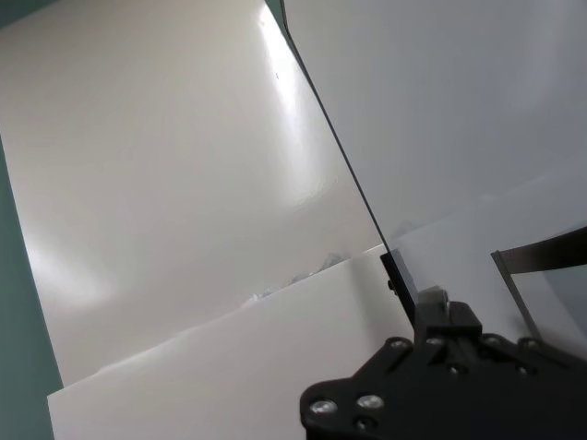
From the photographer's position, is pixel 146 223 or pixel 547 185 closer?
pixel 547 185

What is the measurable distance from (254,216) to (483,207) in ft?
2.906

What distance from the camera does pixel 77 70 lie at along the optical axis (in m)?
1.500

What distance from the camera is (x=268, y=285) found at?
115.8cm

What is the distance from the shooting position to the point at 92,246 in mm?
1295

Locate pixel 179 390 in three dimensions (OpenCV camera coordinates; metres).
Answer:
(-0.208, 0.312, 1.026)

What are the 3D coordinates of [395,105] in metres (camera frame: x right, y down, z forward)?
(0.087, -0.098, 0.477)

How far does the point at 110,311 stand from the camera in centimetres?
122.7

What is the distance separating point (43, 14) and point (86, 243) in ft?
2.438

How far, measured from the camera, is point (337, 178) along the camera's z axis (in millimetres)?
1211

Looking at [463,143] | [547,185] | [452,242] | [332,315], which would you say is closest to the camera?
[547,185]

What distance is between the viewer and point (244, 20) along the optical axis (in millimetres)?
1432

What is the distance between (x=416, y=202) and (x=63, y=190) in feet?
3.524

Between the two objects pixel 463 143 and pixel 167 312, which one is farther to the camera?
pixel 167 312

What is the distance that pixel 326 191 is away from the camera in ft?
3.959

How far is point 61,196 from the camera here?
4.486 feet

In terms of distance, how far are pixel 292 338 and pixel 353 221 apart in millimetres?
294

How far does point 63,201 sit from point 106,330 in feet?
1.156

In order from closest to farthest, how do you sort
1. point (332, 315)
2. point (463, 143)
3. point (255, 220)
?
point (463, 143) → point (332, 315) → point (255, 220)

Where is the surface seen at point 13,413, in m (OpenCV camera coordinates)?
(-0.632, 0.438, 1.275)

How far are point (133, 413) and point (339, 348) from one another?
0.398 meters

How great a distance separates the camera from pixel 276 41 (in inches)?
54.68

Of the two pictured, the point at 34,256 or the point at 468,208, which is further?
the point at 34,256
